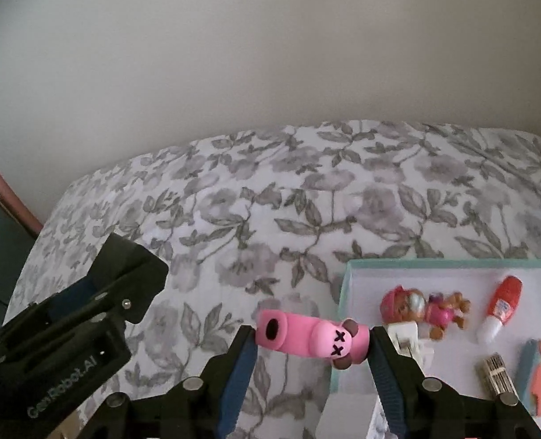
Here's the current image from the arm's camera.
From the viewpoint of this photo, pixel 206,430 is 6cm away.
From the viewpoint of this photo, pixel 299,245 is 31cm away.
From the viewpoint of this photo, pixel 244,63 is 45cm away.
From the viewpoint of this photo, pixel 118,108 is 57cm away.
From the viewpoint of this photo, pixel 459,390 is 15cm away.
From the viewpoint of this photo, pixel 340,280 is 27cm away.
